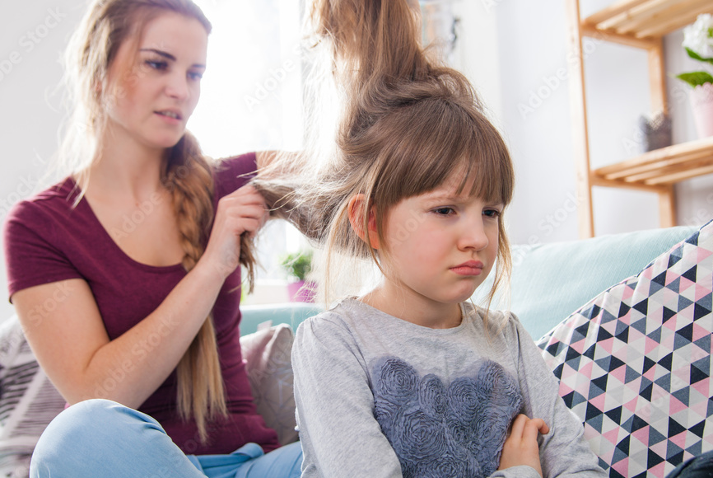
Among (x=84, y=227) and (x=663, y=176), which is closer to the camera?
(x=84, y=227)

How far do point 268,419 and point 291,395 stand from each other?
7 cm

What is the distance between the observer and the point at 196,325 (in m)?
0.99

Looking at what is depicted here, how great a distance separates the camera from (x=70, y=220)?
3.52ft

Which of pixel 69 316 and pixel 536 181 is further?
pixel 536 181

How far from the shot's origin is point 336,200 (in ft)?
2.74

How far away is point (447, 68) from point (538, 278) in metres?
0.45

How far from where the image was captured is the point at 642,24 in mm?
2029

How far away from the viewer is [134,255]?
110 cm

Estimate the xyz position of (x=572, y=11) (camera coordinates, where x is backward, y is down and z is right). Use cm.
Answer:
(-211, -78, 74)

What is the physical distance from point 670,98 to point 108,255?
6.08 ft

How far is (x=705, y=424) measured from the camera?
73cm

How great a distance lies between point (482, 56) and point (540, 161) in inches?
25.8

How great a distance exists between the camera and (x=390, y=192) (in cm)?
74

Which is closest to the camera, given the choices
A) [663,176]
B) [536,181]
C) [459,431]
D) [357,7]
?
[459,431]

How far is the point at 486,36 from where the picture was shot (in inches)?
113

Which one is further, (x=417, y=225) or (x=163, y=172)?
(x=163, y=172)

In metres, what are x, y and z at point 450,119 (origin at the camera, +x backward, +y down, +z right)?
(-0.75, -0.15, 0.12)

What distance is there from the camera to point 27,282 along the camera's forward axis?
998 millimetres

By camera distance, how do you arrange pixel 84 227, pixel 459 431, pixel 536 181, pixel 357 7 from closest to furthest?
pixel 459 431 < pixel 357 7 < pixel 84 227 < pixel 536 181

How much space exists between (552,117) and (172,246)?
1.86m

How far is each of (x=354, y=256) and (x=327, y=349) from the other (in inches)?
6.9

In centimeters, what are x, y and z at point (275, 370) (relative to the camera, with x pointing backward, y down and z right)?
(-133, 29, -18)
